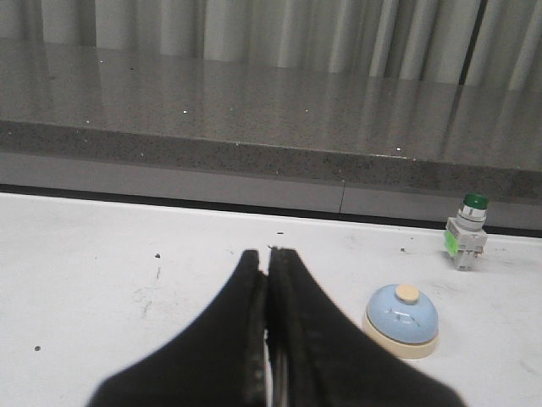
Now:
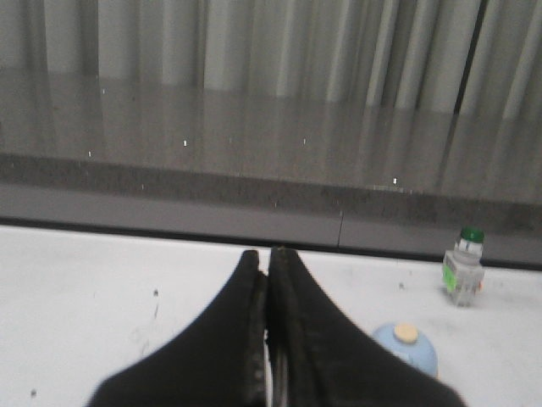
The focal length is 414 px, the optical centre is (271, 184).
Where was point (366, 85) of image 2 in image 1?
[369, 56]
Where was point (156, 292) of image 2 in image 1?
[157, 256]
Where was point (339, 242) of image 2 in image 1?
[340, 209]
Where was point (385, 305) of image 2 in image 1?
[387, 270]
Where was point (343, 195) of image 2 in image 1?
[345, 162]
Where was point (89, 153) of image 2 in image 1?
[87, 121]
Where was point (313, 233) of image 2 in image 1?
[315, 201]
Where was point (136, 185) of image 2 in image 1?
[136, 152]
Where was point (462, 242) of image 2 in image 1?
[466, 208]
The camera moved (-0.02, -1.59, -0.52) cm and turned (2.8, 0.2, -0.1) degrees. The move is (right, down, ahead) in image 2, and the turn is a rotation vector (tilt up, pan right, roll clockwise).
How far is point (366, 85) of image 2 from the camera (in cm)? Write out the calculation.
Match in image 1: (369, 56)
Lens distortion: small
With the camera's turn undone = (369, 56) rotated by (-2.8, -0.2, 0.1) degrees = (366, 78)
Parallax in y = 78 - 85 = -7 px, too small to triangulate
Depth: about 111.0 cm
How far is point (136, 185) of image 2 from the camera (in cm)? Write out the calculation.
Match in image 1: (136, 152)
Lens distortion: small
With the camera's turn undone = (136, 152) rotated by (-2.8, -0.2, 0.1) degrees = (135, 172)
Parallax in y = 172 - 185 = -13 px
Pixels from centre = 172 - 184 = -12 px
Depth = (focal length * move down - pixels from centre * move ahead) / parallax = (414 * (-1.59) - (-12) * (-0.52)) / (-13) = (-658.26 - 6.24) / (-13) = -664.5 / (-13) = 51.1 cm
